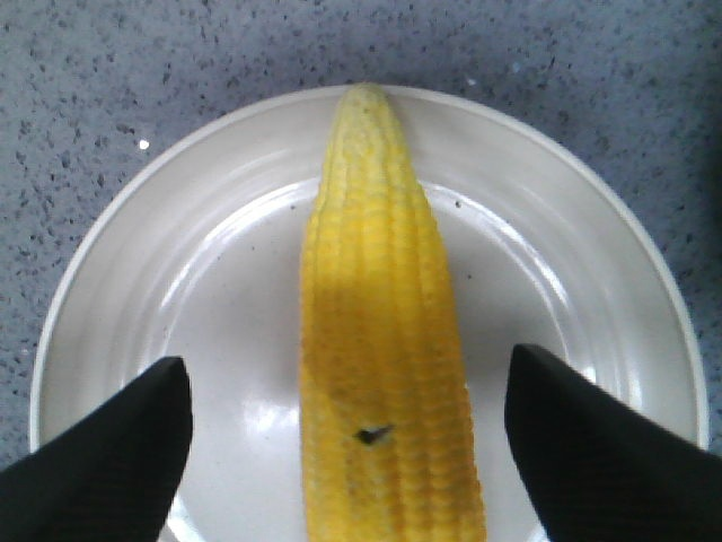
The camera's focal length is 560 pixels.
Input: Please find the distance between the corn and the gripper's fingertips. Answer in millimeters.
Output: 24
Input: Do I correct left or right to get aligned with the pale plate?
Output: left
Input: How far must I push the gripper forward so the fingertips line up with the pale plate, in millimeters?
Output: 71
